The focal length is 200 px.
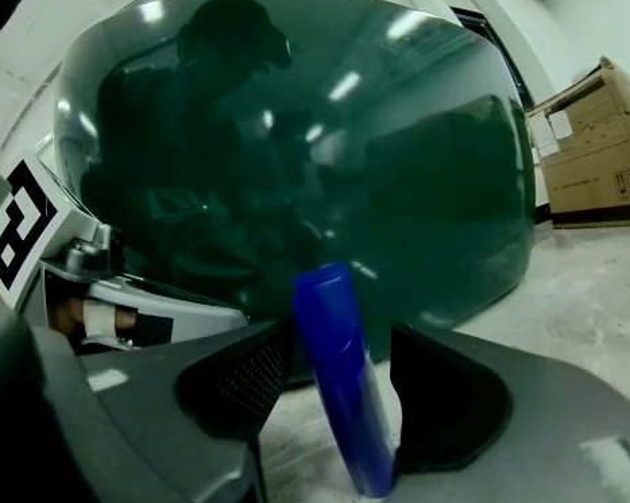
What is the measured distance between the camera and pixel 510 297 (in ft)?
0.926

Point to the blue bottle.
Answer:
[337,371]

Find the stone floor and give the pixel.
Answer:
(617, 302)

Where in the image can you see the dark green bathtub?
(321, 127)

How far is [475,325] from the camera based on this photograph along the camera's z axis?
0.262m

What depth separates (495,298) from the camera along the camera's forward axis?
11.52 inches

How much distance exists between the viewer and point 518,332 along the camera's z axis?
0.197 m

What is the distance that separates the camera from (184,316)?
0.367 ft

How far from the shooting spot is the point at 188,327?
11.3 cm

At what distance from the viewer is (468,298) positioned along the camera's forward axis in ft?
0.916

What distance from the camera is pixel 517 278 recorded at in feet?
0.967
